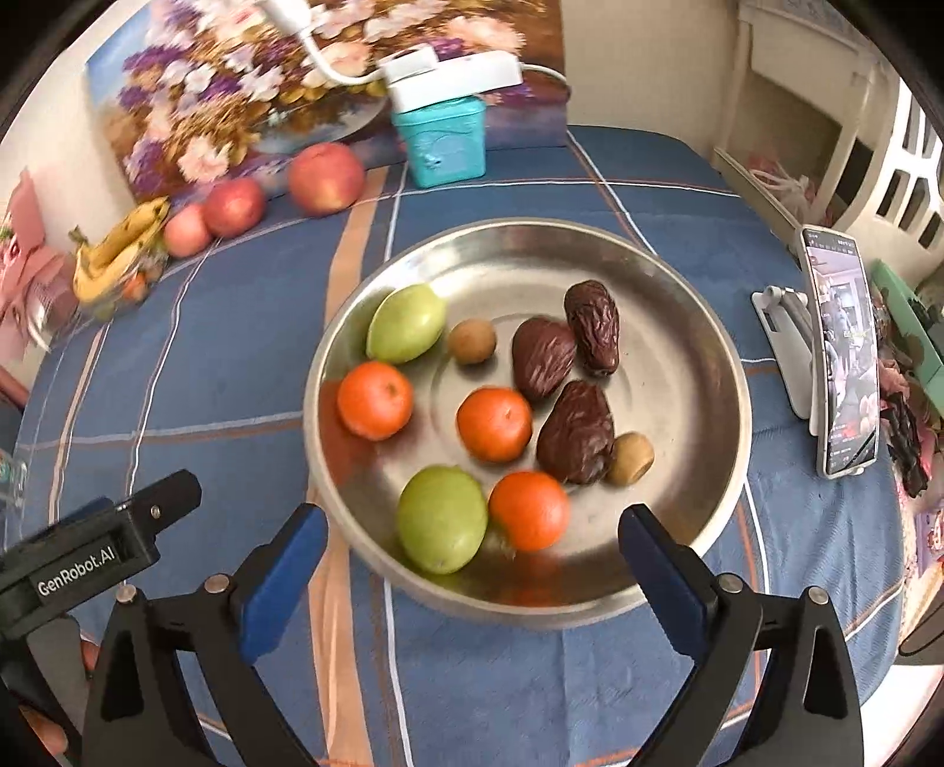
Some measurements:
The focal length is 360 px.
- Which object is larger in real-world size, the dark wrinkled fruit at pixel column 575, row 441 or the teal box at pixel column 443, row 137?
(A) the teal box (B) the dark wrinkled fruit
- (A)
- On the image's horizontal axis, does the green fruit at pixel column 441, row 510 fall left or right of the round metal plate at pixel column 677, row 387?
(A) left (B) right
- (A)
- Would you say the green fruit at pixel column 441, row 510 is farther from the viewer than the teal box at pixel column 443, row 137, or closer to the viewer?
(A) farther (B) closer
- (B)
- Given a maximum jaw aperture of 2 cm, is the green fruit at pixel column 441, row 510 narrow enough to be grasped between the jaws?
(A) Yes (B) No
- (B)
